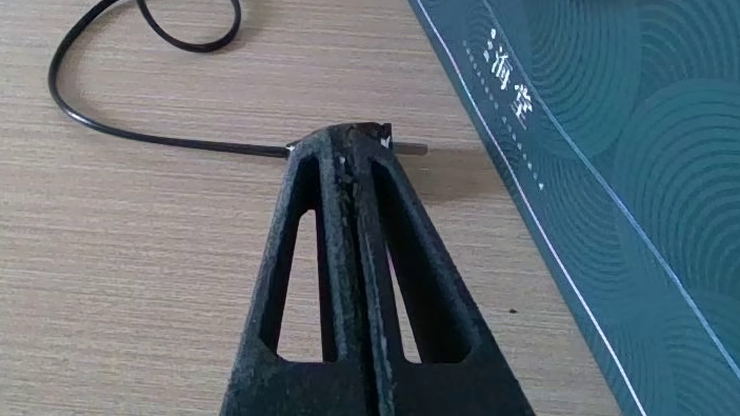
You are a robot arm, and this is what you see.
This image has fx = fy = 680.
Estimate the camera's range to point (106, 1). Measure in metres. Point (106, 1) sits about 0.346 m away.
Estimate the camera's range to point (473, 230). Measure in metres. Point (473, 230) sits about 0.283 m away.
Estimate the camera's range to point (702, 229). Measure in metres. Point (702, 229) sits about 0.194 m away.
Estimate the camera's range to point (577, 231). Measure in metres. Point (577, 231) sits about 0.251 m away.
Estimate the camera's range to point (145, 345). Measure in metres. Point (145, 345) sits about 0.231 m away.
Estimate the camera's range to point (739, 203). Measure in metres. Point (739, 203) sits about 0.180 m away.
